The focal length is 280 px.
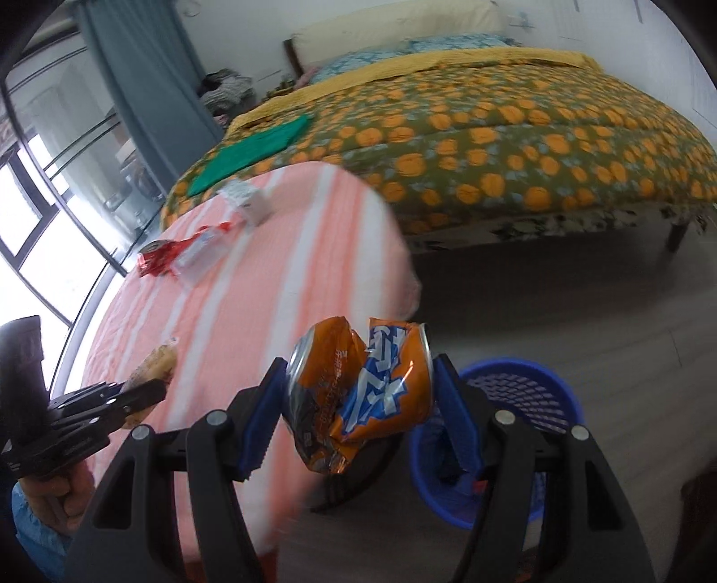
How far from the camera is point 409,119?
448 mm

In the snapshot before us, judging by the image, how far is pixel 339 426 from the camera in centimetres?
10.7

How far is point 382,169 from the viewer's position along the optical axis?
456 mm

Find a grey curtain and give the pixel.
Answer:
[135, 81]

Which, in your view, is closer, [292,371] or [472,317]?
[292,371]

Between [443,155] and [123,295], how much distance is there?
28.20 inches

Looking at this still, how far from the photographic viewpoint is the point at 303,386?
0.102 meters

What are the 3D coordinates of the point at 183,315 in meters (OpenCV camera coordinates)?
(-0.229, 0.024, 0.308)

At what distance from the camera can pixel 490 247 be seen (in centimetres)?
78.4

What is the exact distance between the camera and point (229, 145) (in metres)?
0.809

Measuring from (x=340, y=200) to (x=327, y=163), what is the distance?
15.6 centimetres

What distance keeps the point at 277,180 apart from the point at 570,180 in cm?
53.7

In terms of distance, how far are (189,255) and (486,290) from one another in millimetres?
702

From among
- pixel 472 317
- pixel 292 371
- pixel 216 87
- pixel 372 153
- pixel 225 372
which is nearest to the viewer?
pixel 292 371

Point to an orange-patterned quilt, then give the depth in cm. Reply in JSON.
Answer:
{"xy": [493, 148], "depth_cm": 39.3}

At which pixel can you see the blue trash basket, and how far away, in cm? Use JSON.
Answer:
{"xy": [520, 390], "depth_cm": 39.3}

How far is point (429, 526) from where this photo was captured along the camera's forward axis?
1.418 ft

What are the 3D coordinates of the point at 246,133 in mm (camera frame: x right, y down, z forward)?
(-435, -635, 876)

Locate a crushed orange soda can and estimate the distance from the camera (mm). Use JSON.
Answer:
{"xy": [359, 395], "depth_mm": 111}

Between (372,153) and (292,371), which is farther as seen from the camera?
(372,153)

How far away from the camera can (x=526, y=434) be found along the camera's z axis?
65mm
